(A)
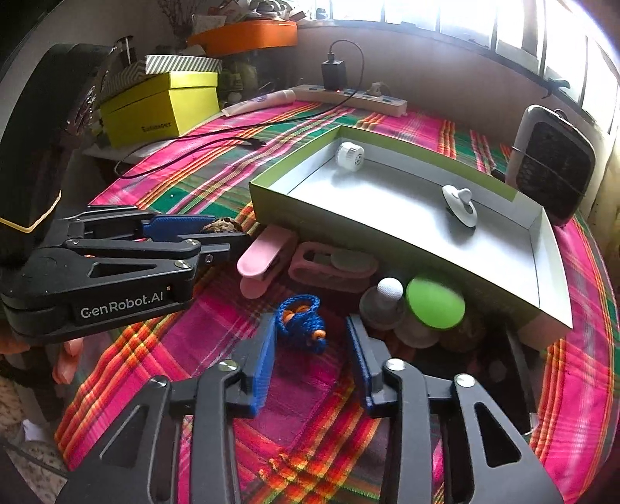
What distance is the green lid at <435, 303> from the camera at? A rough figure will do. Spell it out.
one hundred two millimetres
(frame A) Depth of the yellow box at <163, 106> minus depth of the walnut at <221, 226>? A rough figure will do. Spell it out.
one hundred fifty-six millimetres
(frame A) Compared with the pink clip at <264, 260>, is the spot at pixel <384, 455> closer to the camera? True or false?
true
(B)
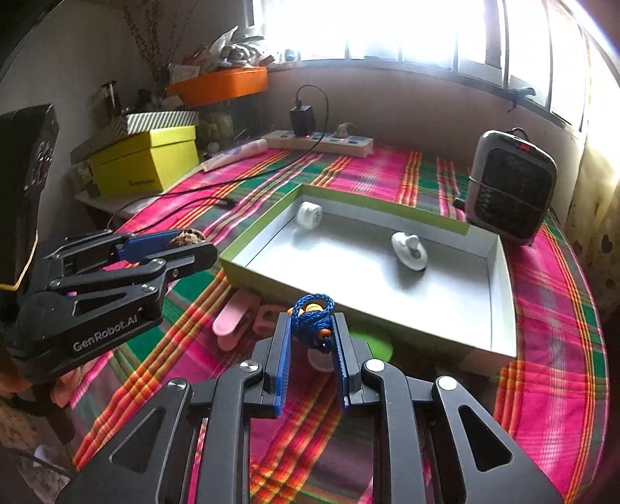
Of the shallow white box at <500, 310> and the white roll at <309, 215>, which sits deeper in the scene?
the white roll
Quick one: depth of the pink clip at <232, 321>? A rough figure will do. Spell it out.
one hundred sixty-two millimetres
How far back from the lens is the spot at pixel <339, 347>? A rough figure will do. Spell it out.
ninety-two millimetres
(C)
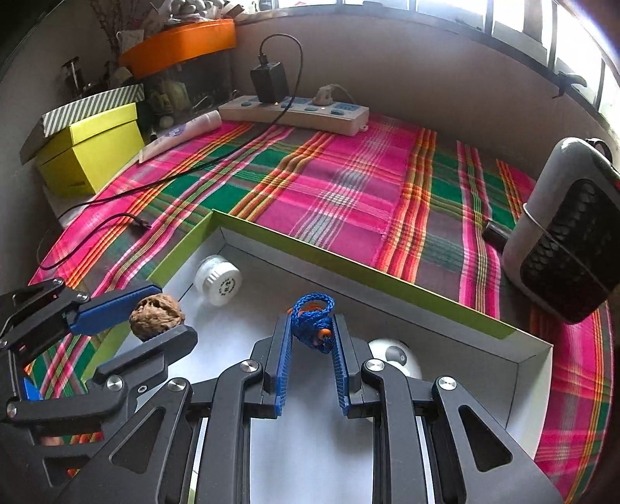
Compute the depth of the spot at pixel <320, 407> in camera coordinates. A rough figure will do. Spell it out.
one hundred eight millimetres
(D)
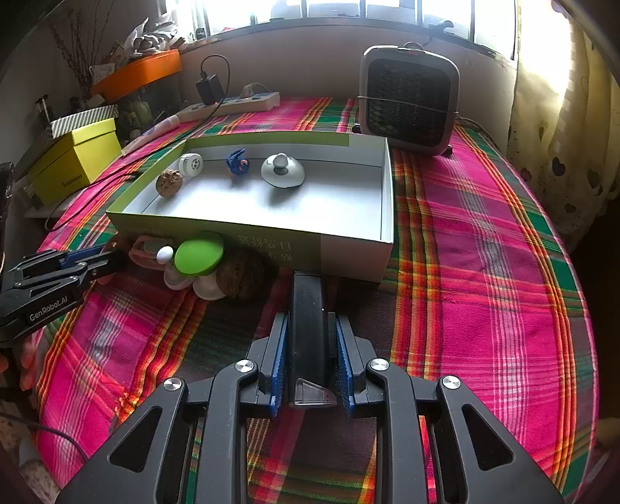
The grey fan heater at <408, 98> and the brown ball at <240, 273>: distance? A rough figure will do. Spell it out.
two hundred forty-eight millimetres
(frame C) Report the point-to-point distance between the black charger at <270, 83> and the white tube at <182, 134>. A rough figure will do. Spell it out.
one hundred fifty-five millimetres
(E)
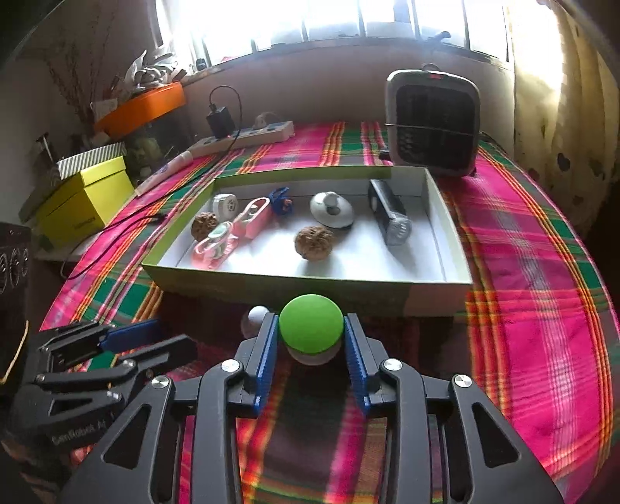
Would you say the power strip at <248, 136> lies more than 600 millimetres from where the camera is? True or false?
false
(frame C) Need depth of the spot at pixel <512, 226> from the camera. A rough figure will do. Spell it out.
one hundred eighty-seven millimetres
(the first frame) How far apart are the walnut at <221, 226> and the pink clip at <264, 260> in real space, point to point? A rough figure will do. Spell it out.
forty-one millimetres
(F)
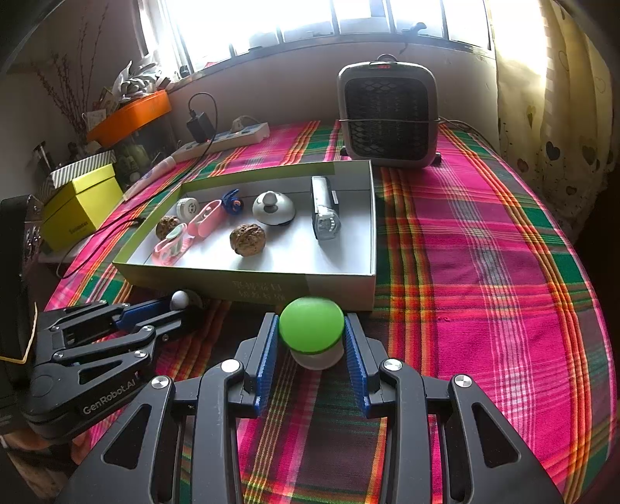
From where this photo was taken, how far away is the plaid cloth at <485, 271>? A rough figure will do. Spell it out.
one hundred forty-six millimetres
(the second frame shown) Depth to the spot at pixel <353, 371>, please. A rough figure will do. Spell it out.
seventy-six millimetres
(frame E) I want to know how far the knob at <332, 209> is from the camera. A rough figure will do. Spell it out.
two hundred two millimetres
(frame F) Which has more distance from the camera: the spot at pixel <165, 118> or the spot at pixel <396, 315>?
the spot at pixel <165, 118>
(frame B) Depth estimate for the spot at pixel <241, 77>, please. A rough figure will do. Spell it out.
four hundred thirty-five millimetres
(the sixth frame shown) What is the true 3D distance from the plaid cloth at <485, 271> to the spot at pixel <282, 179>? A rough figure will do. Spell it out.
two hundred fifteen millimetres
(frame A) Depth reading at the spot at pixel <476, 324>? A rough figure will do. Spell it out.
one hundred four millimetres
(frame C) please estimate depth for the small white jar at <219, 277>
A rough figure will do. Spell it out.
one hundred twenty-eight millimetres
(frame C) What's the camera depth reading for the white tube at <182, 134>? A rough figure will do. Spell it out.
two hundred ninety-five millimetres
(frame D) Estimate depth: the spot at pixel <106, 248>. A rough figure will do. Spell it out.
one hundred fifty-eight millimetres
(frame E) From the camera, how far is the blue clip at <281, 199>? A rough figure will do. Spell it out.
two hundred twenty-seven millimetres
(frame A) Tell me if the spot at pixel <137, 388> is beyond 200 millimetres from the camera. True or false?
false
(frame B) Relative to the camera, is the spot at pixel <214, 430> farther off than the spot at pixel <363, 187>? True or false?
false
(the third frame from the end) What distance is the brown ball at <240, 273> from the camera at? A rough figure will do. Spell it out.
one hundred thirty-two millimetres
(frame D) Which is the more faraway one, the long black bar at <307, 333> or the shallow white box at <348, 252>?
the shallow white box
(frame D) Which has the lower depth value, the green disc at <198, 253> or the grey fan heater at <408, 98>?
the green disc
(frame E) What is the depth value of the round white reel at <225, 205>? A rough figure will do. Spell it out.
two hundred thirty-five millimetres
